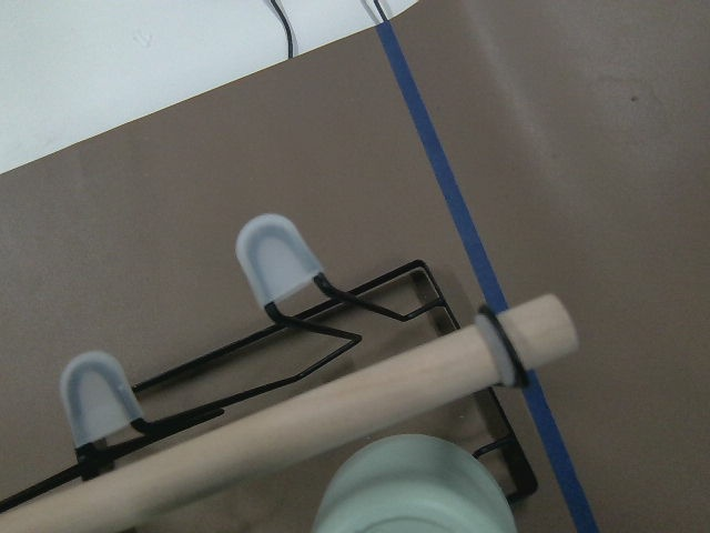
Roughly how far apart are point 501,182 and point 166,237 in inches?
8.50

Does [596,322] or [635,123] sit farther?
[635,123]

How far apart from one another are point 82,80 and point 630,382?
0.541m

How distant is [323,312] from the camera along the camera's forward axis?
1.002 feet

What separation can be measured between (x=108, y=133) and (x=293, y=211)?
154 mm

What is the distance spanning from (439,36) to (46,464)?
367 mm

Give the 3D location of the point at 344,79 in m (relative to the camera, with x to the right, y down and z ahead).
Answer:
(-0.007, -0.126, 0.344)

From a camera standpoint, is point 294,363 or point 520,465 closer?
point 520,465

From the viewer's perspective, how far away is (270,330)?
30.6 centimetres

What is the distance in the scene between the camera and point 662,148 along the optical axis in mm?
297

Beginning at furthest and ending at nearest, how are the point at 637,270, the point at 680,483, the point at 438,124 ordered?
the point at 438,124
the point at 637,270
the point at 680,483

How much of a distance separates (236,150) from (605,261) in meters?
0.239

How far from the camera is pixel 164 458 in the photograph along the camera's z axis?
0.389 ft

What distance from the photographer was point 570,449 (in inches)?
10.53

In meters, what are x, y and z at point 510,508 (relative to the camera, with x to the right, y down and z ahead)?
(0.079, 0.121, 0.260)

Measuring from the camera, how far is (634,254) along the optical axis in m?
0.286

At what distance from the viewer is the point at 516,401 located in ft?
0.910

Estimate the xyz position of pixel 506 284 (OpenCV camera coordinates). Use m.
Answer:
(0.086, 0.009, 0.293)

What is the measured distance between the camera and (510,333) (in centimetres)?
11.1

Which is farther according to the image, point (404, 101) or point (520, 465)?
point (404, 101)

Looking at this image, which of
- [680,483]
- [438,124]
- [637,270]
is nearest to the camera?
[680,483]

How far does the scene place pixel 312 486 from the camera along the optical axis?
11.07 inches

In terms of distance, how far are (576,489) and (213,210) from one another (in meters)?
0.266
